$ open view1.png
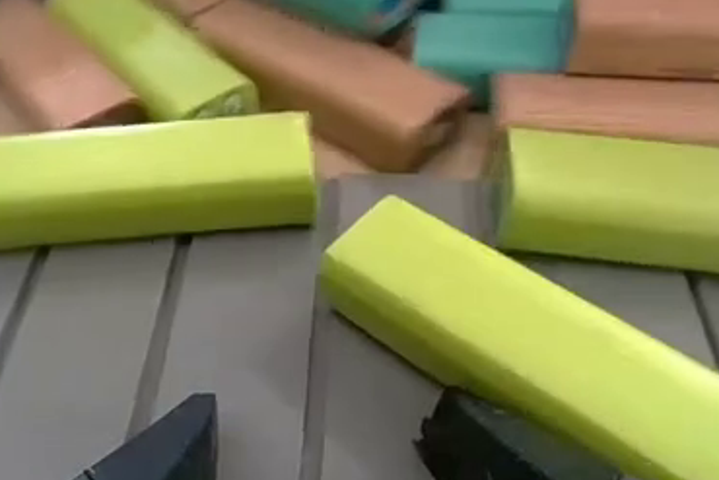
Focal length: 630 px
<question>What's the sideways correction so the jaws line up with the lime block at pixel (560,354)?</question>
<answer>Right 33 mm</answer>
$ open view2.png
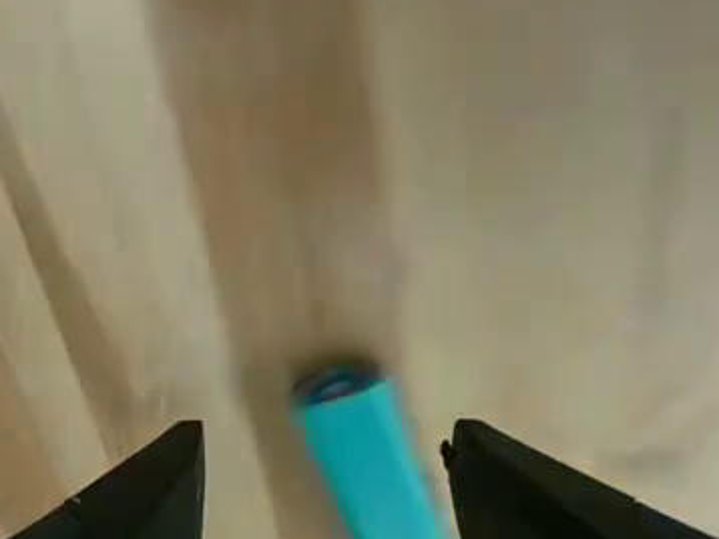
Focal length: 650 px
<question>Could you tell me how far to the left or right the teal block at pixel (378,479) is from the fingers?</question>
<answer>Right 16 mm</answer>
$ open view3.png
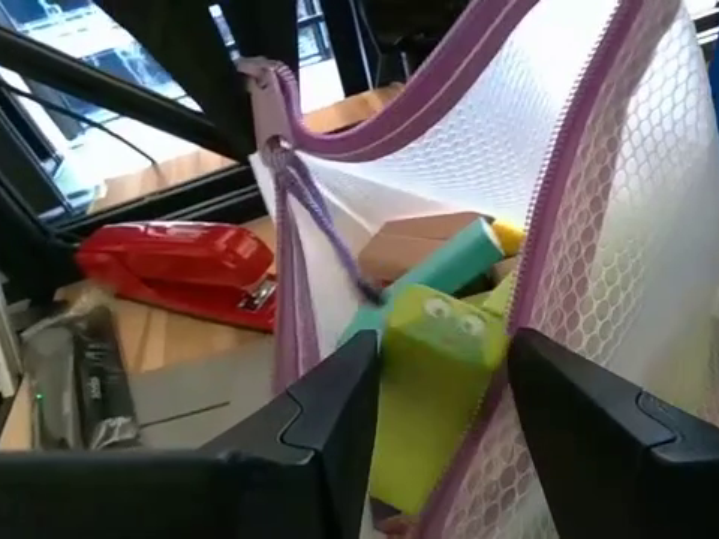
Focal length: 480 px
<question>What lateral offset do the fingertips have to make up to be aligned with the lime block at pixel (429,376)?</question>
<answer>Left 5 mm</answer>
